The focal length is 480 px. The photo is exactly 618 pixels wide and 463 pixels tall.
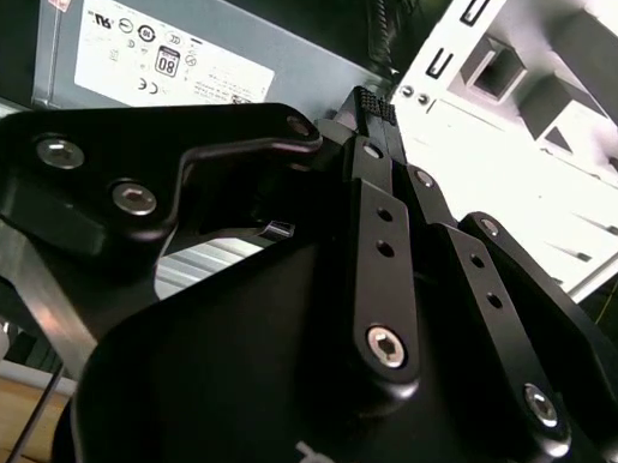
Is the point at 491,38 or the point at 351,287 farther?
the point at 491,38

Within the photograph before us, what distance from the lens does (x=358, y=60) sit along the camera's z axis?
0.193 meters

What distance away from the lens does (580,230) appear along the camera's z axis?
43.9 centimetres

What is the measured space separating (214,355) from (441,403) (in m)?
0.037

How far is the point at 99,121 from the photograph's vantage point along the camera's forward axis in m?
0.087

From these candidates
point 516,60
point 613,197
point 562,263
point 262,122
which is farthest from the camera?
point 562,263

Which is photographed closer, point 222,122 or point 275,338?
point 275,338

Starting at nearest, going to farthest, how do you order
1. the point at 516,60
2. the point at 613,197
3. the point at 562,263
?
the point at 516,60
the point at 613,197
the point at 562,263

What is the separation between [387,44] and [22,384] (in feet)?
3.788

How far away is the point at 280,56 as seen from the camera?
0.190 m

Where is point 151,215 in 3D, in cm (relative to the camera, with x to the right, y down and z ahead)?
(-2.5, -0.3, 7.6)

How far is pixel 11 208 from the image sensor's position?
74mm

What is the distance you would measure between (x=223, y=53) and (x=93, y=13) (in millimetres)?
52

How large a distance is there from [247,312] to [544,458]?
49mm

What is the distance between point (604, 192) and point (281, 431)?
17.34 inches

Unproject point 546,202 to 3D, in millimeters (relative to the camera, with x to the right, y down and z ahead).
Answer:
(215, -26, 420)

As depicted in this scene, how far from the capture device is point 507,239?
126 millimetres

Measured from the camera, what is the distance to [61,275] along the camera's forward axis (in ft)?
0.244

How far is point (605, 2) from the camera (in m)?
0.299

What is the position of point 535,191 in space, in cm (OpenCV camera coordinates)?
(20.2, -3.6, 41.3)

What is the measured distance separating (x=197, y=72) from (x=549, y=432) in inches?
7.08

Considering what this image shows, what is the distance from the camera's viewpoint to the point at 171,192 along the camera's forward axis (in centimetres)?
8.1
